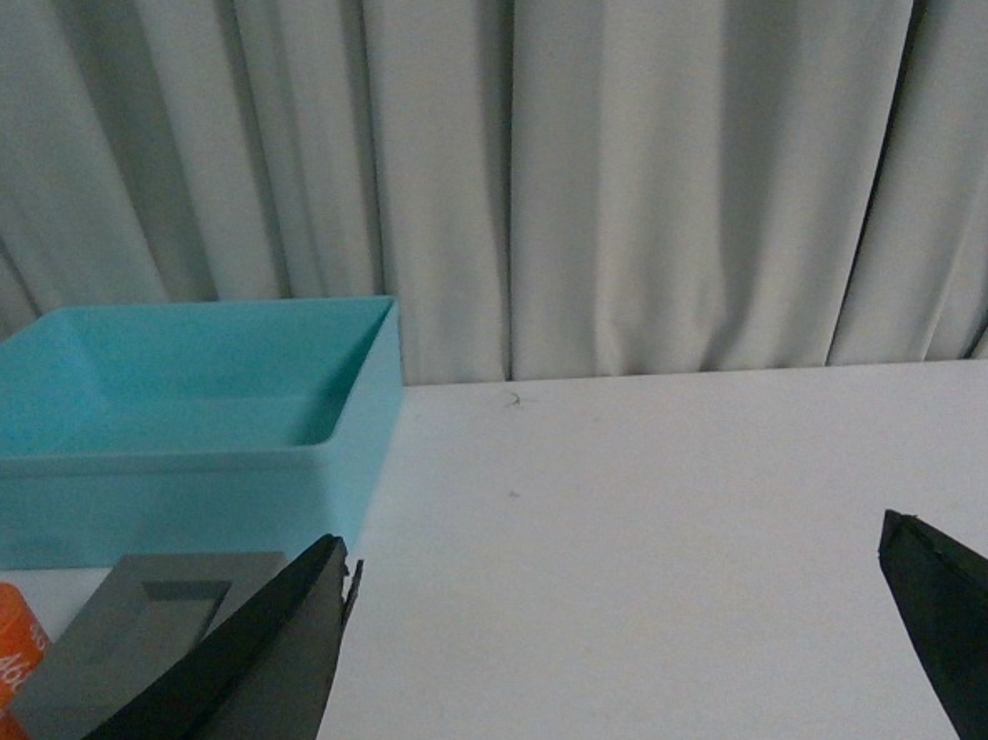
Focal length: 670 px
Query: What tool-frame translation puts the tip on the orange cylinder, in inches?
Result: left by 10.5, then down by 8.1, then forward by 5.8
